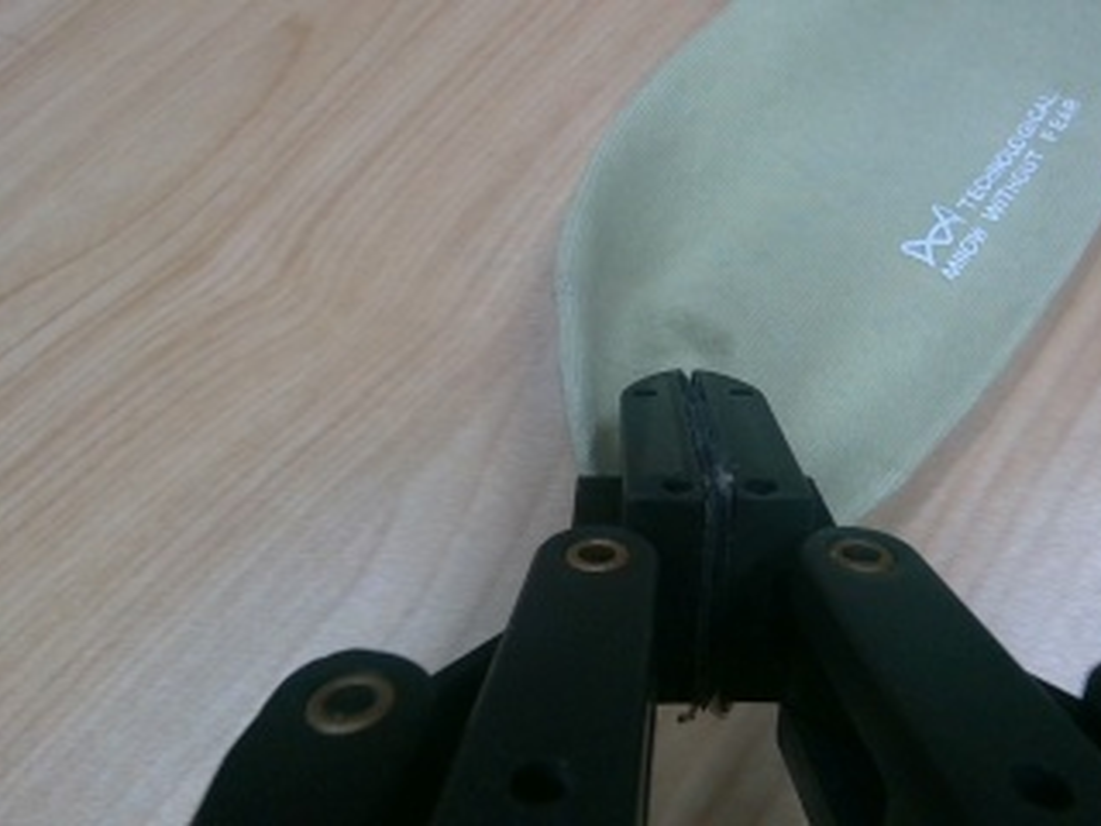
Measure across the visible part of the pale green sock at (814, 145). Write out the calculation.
Physical span ≈ 7.4 cm
Endpoints: (685, 46), (1037, 316)
Span in the image = √((1037 − 685)² + (316 − 46)²) = 444 px
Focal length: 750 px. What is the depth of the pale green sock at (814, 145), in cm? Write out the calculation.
Depth = focal length × physical span ÷ span in the image = 750 × 7.4 ÷ 444 = 12.5 cm
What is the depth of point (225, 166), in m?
0.147
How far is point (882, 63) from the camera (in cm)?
12.7
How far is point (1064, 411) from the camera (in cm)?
11.2
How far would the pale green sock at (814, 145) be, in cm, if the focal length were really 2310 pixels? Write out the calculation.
Depth = focal length × physical span ÷ span in the image = 2310 × 7.4 ÷ 444 = 38.5 cm
